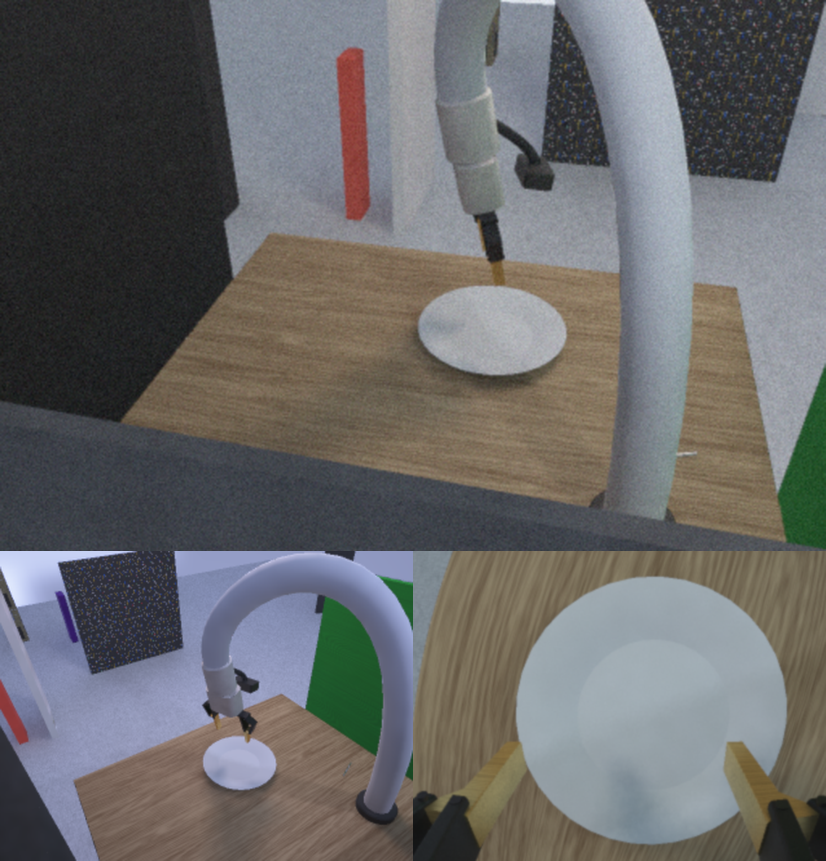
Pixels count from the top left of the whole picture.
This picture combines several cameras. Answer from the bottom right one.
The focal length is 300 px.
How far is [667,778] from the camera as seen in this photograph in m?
0.23

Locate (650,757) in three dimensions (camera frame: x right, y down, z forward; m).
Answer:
(0.024, 0.040, 0.231)

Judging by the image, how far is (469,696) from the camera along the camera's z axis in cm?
23.2

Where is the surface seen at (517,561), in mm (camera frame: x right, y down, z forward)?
(-82, -114, 214)

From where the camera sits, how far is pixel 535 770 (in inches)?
8.72

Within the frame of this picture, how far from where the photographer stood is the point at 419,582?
0.82 metres

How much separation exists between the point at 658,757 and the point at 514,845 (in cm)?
15.9

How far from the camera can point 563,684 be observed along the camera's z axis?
0.22 m

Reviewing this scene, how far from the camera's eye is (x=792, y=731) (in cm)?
23.0

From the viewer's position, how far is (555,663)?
21.3 centimetres

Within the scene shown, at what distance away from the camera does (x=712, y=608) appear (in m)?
0.20
